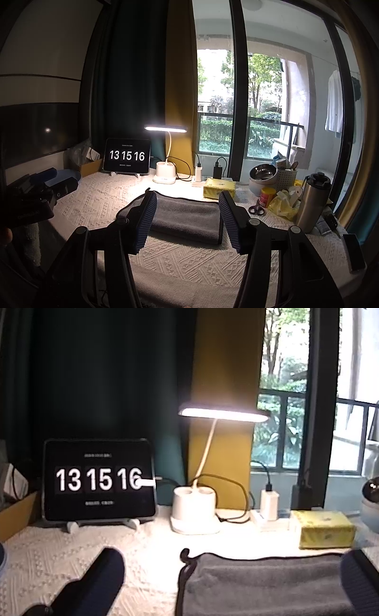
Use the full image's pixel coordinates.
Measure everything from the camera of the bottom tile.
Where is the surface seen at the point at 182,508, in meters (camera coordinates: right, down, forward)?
(-0.017, 0.098, 0.623)

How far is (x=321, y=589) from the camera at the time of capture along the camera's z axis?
363mm

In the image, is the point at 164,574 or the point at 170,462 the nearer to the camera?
the point at 164,574

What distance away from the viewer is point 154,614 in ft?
1.111

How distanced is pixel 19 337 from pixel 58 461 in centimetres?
31.2

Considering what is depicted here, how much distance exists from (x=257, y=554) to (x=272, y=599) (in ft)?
0.513

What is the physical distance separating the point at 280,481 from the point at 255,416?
72.91 inches

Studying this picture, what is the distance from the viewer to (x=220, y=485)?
2.154ft

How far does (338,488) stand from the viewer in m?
2.130

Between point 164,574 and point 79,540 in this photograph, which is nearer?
point 164,574

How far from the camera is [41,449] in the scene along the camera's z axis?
0.654 meters

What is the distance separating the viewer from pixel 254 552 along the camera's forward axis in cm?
51.6

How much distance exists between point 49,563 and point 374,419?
267.5cm

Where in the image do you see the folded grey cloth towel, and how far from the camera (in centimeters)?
(263, 596), 36.4 centimeters

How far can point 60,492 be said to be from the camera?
57.0cm

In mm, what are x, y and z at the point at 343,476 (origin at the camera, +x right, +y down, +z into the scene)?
(1294, 116, 2230)

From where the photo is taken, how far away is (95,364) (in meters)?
0.614

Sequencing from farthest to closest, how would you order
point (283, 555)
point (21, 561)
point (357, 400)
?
1. point (357, 400)
2. point (283, 555)
3. point (21, 561)
